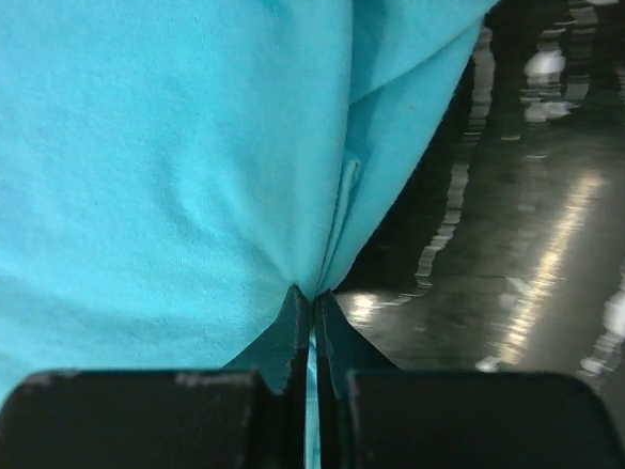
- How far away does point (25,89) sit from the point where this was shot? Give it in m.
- It's roughly 0.141 meters from the lens.
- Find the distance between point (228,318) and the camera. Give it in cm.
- Approximately 15.2 centimeters.
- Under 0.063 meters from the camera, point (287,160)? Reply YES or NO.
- NO
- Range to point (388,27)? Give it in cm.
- The depth is 11.2 centimeters.
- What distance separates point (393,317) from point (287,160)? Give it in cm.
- Straight line: 7.0 centimeters.
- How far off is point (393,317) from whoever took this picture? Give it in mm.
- It's about 154 millimeters away.
